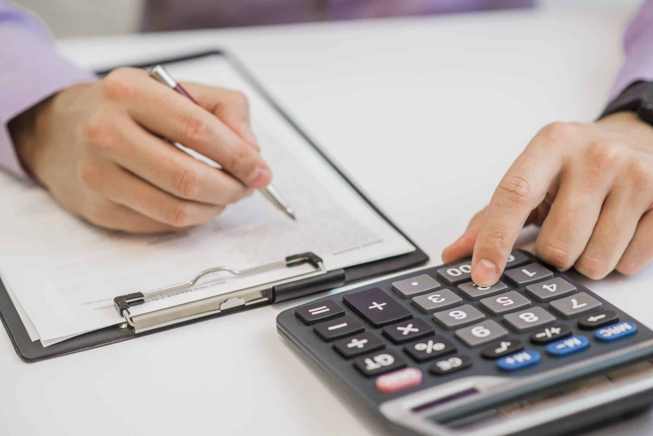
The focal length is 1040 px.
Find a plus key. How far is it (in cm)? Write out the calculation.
Position in the image: (376, 307)
Endpoints: (343, 297), (411, 317)
Size in pixels = sqrt((411 - 343)^2 + (317 - 297)^2) = 71 px
Real size: about 3.6 cm
Depth = focal length * real size / size in pixels = 1040 * 3.6 / 71 = 52.7 cm
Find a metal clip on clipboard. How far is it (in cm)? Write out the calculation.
Position in the image: (231, 297)
Endpoints: (121, 315), (343, 270)
Size in pixels = sqrt((343 - 121)^2 + (315 - 270)^2) = 227 px
Real size: about 12.0 cm
Depth = focal length * real size / size in pixels = 1040 * 12.0 / 227 = 55.0 cm
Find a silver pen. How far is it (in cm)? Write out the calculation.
Position in the image: (266, 190)
Endpoints: (155, 66), (296, 219)
Size in pixels = sqrt((296 - 155)^2 + (219 - 66)^2) = 208 px
Real size: about 12.5 cm
Depth = focal length * real size / size in pixels = 1040 * 12.5 / 208 = 62.5 cm
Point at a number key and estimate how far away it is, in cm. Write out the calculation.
Position in the image: (481, 333)
Endpoints: (456, 336), (507, 330)
Size in pixels = sqrt((507 - 456)^2 + (336 - 330)^2) = 51 px
Real size: about 2.4 cm
Depth = focal length * real size / size in pixels = 1040 * 2.4 / 51 = 48.9 cm
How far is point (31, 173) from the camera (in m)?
0.688
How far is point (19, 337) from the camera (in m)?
0.525
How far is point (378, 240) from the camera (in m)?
0.607
